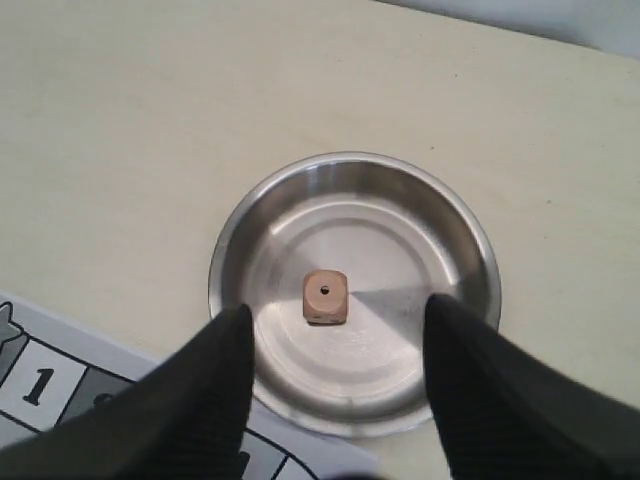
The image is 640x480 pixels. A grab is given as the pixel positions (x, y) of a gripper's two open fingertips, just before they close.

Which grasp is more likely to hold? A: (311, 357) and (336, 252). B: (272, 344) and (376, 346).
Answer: A

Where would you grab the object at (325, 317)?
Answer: [[288, 302], [362, 303]]

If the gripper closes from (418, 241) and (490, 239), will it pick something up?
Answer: Yes

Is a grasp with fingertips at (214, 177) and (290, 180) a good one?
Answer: No

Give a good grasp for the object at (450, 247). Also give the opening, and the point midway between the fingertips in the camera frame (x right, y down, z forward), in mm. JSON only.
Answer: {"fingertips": [[357, 149], [361, 217]], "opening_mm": 57, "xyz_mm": [30, -28, 361]}

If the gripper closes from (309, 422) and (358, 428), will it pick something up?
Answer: No

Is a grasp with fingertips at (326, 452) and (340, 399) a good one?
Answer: Yes

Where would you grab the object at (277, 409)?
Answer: [[334, 458], [339, 397]]

